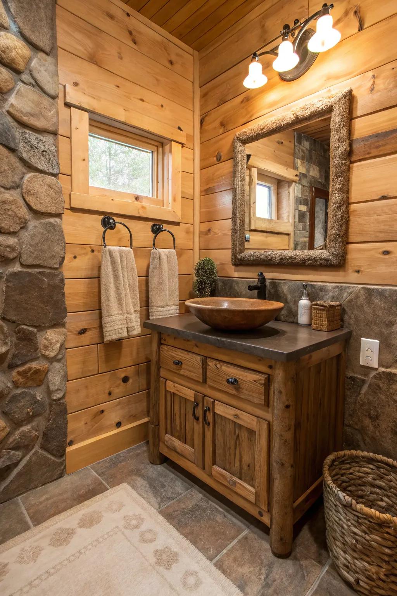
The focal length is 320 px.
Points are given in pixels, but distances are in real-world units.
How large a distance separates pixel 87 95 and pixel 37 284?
1.00 meters

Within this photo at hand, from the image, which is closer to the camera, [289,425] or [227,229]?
[289,425]

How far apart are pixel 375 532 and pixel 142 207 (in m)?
1.79

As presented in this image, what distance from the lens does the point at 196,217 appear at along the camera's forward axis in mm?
2240

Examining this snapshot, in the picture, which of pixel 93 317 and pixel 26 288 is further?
pixel 93 317

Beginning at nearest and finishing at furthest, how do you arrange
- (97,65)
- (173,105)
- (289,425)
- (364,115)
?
(289,425)
(364,115)
(97,65)
(173,105)

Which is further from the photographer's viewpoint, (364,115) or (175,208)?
(175,208)

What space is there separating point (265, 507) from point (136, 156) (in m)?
1.97

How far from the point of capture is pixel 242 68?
1922 millimetres

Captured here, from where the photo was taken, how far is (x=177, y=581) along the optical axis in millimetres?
1119

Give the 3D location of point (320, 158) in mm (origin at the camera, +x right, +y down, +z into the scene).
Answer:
(585, -668, 1544)

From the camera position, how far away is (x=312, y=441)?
53.8 inches

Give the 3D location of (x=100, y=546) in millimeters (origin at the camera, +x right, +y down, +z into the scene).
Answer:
(-381, 965, 1249)

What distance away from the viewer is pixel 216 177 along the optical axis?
2113 millimetres

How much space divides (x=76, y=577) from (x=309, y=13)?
261 centimetres

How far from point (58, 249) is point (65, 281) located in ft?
0.55

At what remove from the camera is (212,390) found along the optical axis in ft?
4.75

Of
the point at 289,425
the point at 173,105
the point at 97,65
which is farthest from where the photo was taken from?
the point at 173,105

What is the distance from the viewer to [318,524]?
1385 mm

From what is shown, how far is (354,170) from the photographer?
57.5 inches

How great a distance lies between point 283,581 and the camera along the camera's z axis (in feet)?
3.70

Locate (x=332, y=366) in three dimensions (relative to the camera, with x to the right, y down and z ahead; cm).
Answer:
(60, 31, 145)

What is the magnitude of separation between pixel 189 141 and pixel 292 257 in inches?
44.6
